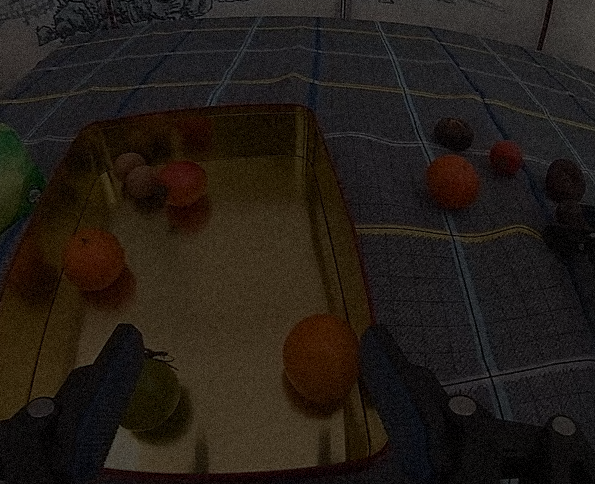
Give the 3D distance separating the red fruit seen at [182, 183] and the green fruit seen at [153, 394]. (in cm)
Just about 14.3 centimeters.

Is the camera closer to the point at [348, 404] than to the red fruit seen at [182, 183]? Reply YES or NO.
YES

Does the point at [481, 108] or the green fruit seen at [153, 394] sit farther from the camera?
The point at [481, 108] is deeper.

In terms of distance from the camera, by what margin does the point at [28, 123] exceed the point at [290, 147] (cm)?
Just about 5.4 centimeters.

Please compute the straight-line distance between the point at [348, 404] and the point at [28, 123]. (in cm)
Approximately 43.8 centimeters.

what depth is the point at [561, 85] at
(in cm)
I'd say 48.6 centimeters.

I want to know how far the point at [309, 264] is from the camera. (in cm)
23.3 centimeters or so.

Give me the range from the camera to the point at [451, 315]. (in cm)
Depth: 21.1 centimeters.

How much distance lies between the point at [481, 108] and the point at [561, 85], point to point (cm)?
Straight line: 27.2 centimeters.

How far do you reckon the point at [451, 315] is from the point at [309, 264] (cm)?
Just about 9.2 centimeters.

